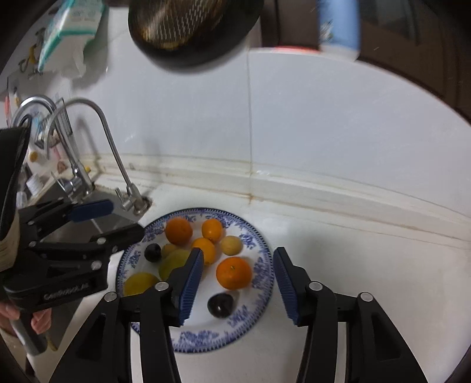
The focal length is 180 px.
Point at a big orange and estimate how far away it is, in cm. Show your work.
Location: (232, 272)
Edge pixels: (216, 276), (251, 269)
Span in the image = sqrt((251 - 216)**2 + (276 - 269)**2) = 36 px
True span ~ 4.0 cm
Depth = focal length * true span / span in the image = 180 * 4.0 / 36 = 20.0 cm
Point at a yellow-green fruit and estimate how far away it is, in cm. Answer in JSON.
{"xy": [138, 282], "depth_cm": 16.7}
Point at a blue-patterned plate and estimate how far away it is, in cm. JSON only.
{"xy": [203, 333], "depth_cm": 15.6}
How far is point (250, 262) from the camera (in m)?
0.22
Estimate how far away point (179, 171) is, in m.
0.35
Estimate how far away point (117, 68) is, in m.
0.23
